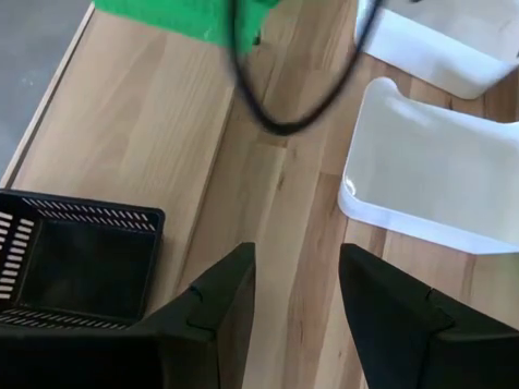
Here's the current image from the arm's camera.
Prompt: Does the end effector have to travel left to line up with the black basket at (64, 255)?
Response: yes

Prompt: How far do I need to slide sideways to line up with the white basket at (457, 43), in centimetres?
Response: 18.8 centimetres right

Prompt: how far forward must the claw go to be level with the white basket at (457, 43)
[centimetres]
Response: 31.5 centimetres

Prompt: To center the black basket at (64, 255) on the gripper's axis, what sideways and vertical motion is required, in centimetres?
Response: 22.2 centimetres left; 12.0 centimetres down

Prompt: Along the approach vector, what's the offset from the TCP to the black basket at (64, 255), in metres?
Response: 0.219 metres

